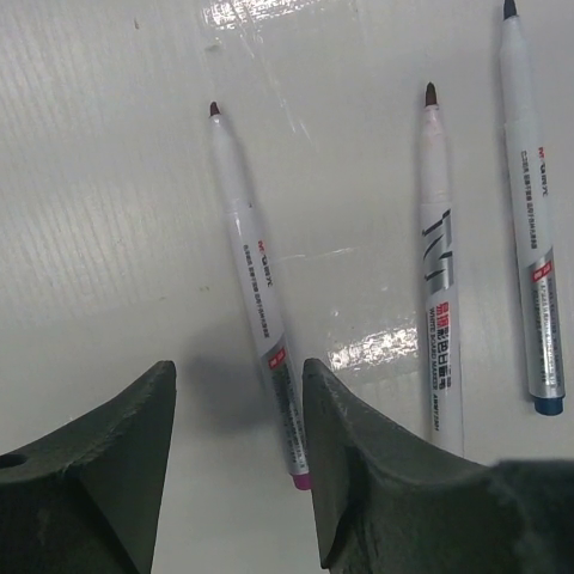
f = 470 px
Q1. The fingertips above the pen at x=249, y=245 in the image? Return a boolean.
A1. false

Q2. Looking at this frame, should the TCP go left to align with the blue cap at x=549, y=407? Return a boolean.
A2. false

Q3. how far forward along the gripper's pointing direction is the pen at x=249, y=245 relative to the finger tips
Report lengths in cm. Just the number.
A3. 2.9

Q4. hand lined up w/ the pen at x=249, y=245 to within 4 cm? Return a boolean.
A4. true

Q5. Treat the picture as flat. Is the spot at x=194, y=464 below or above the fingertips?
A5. below

